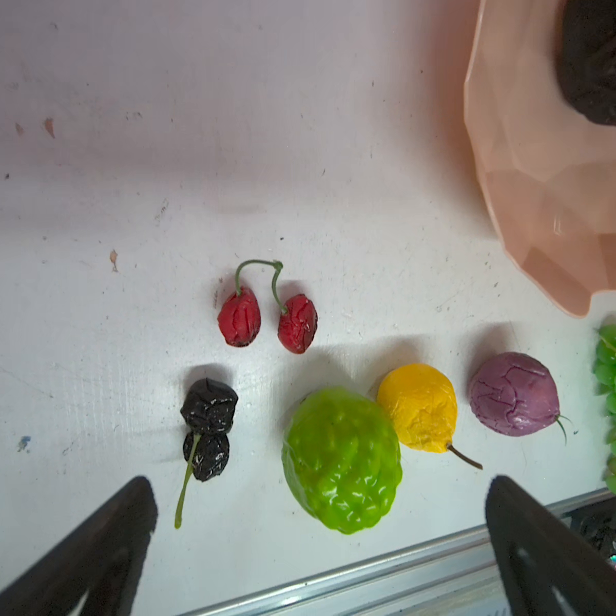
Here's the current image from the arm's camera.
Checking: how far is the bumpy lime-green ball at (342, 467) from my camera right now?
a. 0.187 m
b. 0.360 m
a. 0.187 m
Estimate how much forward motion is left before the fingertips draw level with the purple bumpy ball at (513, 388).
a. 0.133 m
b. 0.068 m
a. 0.133 m
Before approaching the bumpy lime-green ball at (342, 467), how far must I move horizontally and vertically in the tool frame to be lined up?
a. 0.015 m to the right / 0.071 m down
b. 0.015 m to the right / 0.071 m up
a. 0.015 m to the right / 0.071 m down
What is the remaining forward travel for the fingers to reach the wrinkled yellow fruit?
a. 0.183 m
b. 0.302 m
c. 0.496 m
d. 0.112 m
d. 0.112 m
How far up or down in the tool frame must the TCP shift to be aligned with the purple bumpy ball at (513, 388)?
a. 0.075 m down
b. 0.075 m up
a. 0.075 m down
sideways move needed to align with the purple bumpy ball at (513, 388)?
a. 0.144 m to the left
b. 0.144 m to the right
b. 0.144 m to the right
